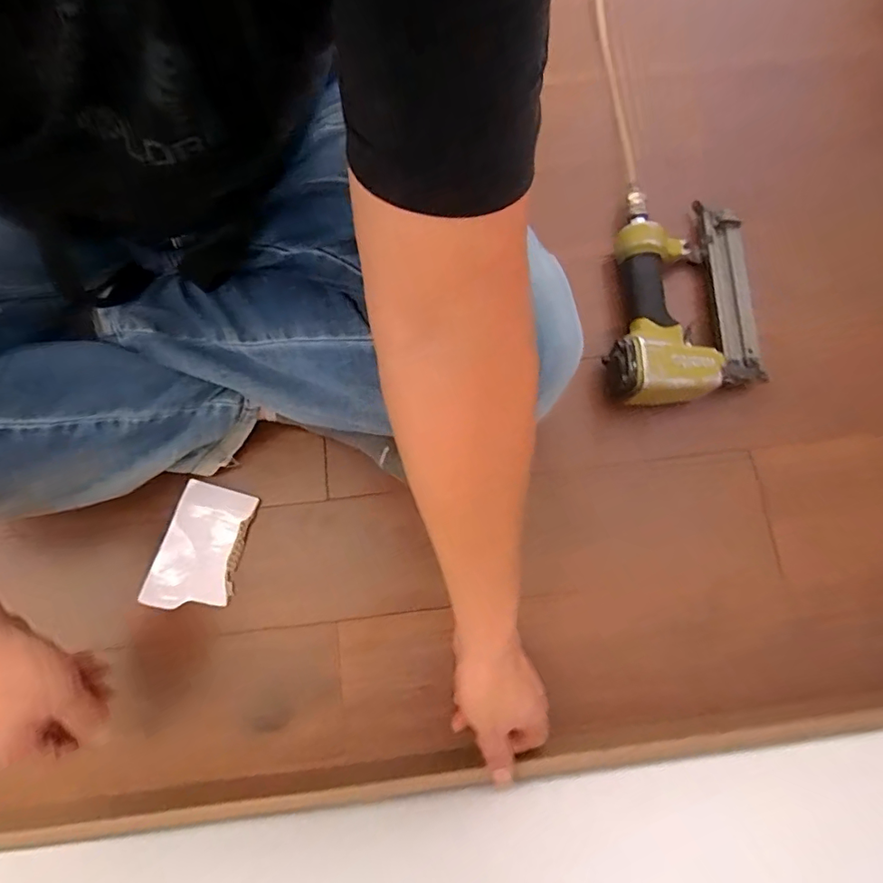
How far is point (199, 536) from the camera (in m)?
0.510
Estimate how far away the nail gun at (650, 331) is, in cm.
54.0
